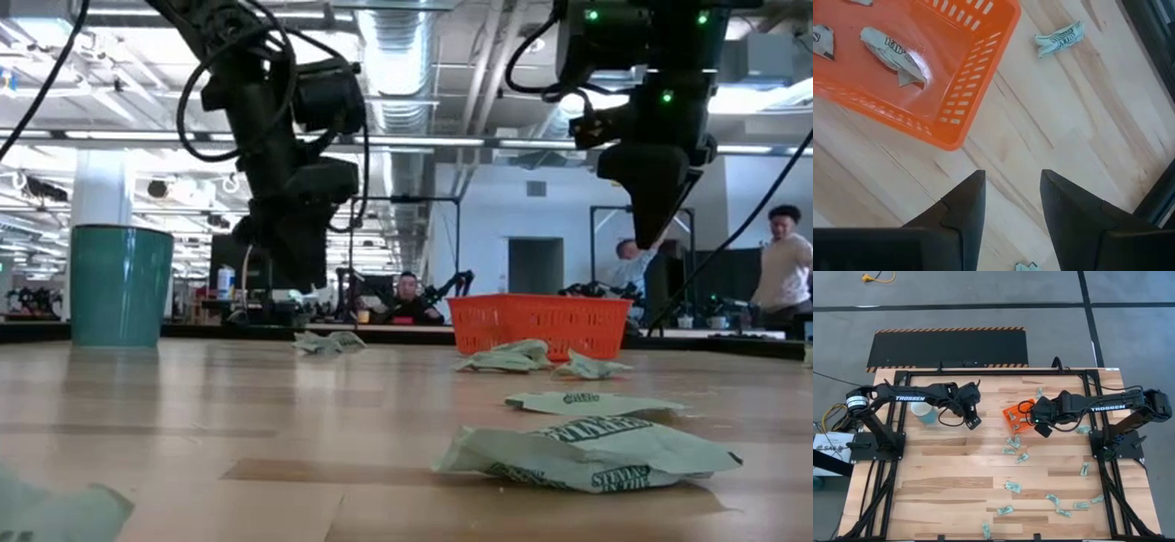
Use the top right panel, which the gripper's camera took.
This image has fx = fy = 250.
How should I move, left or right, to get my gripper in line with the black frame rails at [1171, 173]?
Going by the photo, right.
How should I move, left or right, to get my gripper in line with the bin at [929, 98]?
Going by the photo, left.
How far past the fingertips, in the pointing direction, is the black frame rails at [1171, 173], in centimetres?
17.4 centimetres more.
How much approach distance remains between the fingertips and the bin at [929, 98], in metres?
Close to 0.105 metres.
